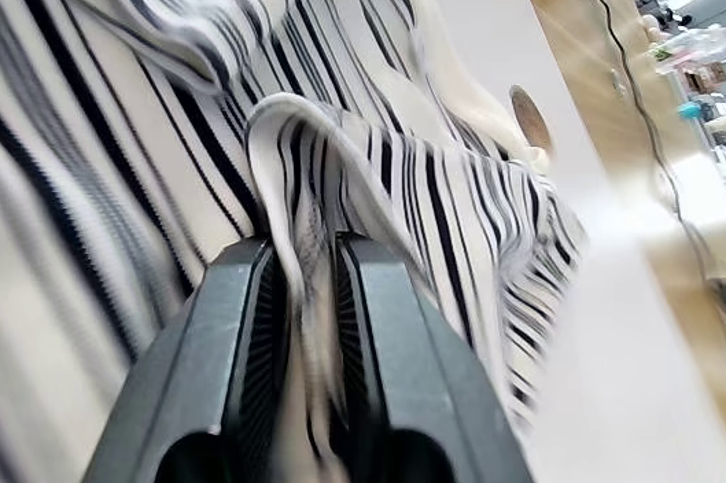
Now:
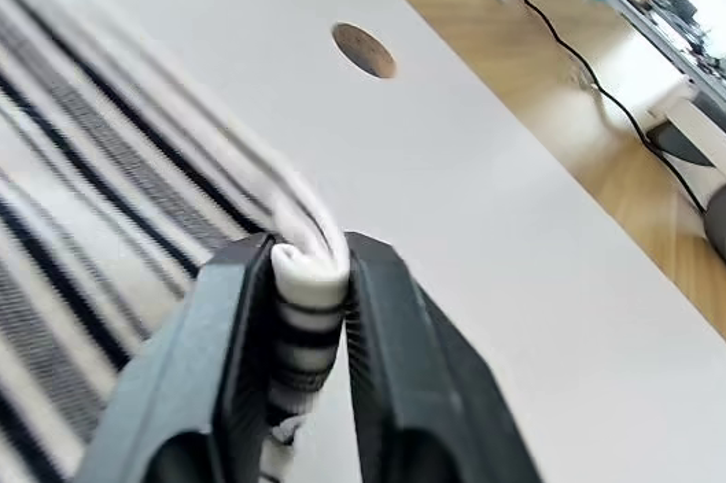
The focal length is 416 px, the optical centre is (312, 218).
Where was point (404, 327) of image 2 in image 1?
on the gripper
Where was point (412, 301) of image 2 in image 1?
on the gripper
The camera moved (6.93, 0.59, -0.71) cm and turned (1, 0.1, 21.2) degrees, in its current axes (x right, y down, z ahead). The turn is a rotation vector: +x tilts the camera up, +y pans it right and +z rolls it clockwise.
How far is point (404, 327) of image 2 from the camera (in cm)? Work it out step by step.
Same point in image 1: it moves with the camera, so can't triangulate
Depth by eye ≈ 6.3 cm
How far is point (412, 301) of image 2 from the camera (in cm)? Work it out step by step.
Same point in image 1: it moves with the camera, so can't triangulate
Depth by eye ≈ 6.7 cm
